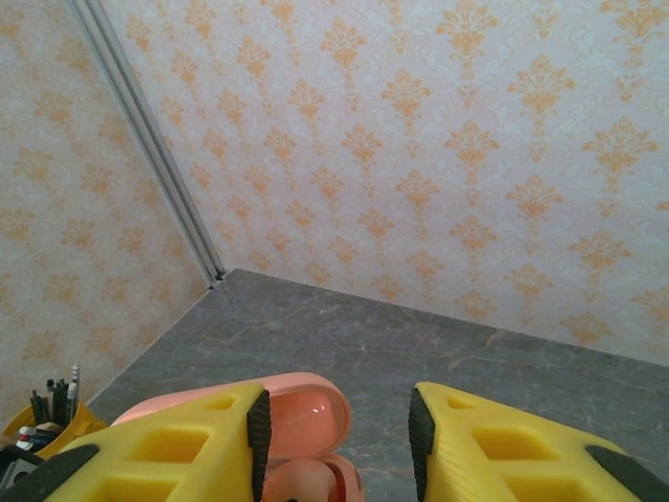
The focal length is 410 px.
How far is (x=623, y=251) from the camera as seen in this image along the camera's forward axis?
44.8 centimetres

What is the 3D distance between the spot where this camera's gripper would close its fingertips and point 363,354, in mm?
540

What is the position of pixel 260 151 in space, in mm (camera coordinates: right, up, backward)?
(-123, 152, -645)

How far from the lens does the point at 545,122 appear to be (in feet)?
1.356

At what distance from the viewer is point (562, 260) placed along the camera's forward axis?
19.35 inches

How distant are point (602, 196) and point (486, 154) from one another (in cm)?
12.7

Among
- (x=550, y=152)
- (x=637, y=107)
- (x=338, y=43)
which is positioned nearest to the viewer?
(x=637, y=107)

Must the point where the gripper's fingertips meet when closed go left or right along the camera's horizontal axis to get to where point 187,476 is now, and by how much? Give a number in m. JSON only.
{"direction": "left", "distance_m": 0.021}

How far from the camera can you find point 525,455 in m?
0.069

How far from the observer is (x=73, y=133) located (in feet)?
2.141

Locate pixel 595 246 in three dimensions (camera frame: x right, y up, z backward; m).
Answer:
(0.291, 0.001, -0.459)

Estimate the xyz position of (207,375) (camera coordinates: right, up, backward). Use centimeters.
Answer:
(-20.9, -20.5, -64.9)

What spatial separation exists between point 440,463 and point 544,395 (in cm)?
51.5

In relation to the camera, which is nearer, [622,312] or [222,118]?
[622,312]

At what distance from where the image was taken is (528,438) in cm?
6.8

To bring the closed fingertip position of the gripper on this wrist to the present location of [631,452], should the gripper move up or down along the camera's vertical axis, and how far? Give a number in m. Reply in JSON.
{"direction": "down", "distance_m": 0.182}

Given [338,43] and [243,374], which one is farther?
[243,374]

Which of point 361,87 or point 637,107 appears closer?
point 637,107

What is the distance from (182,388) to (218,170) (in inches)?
14.62

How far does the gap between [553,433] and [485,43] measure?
420mm

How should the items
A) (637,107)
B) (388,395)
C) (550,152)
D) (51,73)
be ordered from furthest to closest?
(51,73), (388,395), (550,152), (637,107)

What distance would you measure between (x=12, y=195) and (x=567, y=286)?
781 millimetres

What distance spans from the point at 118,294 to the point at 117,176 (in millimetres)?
217

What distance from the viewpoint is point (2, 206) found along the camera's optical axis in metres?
0.587

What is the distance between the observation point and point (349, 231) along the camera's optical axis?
25.52 inches

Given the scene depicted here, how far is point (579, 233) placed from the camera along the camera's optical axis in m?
0.461

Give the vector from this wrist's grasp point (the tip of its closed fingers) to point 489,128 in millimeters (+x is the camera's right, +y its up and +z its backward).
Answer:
(165, 166, -351)
